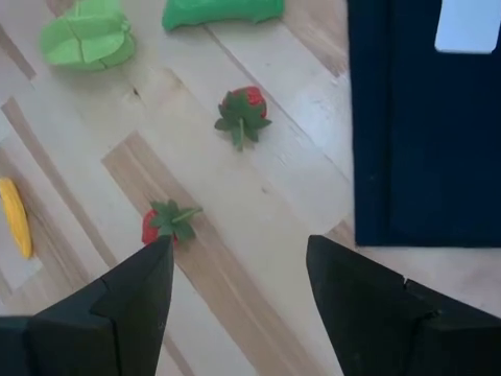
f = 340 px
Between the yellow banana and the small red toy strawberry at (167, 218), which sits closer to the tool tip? small red toy strawberry
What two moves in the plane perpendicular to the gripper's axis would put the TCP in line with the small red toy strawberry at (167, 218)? 3.9 cm to the left, 4.2 cm down
